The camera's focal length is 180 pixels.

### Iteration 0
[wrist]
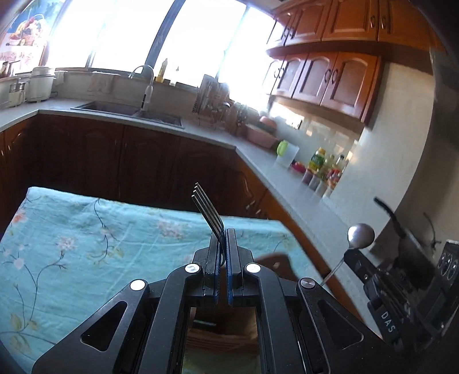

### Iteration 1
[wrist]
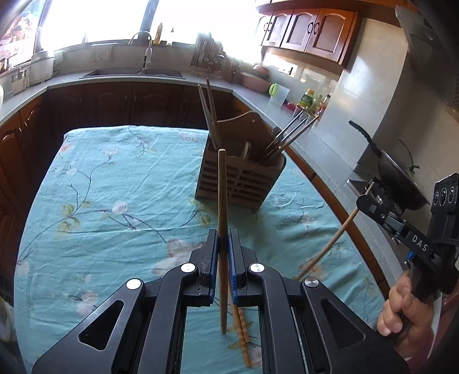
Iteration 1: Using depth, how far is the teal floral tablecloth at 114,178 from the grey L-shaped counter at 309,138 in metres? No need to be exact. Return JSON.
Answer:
{"estimate_m": 0.8}
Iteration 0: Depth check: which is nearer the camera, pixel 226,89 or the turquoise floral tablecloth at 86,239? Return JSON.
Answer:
{"estimate": "turquoise floral tablecloth at 86,239"}
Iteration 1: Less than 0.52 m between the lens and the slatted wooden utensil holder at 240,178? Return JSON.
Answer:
{"estimate": true}
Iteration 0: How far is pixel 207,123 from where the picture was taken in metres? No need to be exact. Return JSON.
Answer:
{"estimate_m": 1.4}
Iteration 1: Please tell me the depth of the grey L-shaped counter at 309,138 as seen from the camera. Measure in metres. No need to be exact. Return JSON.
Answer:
{"estimate_m": 0.8}
